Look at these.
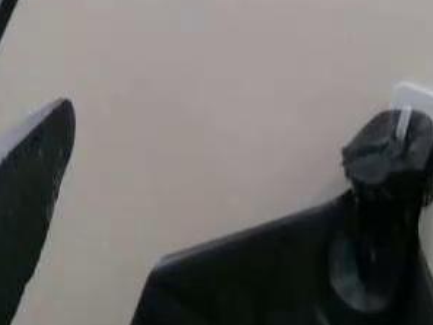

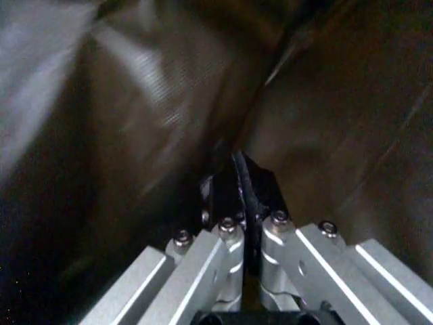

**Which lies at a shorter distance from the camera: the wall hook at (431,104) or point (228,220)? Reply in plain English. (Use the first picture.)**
I'd say the wall hook at (431,104).

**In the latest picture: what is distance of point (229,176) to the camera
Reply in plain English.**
Depth: 121 mm.

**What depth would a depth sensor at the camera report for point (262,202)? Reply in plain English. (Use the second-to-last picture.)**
About 437 mm.

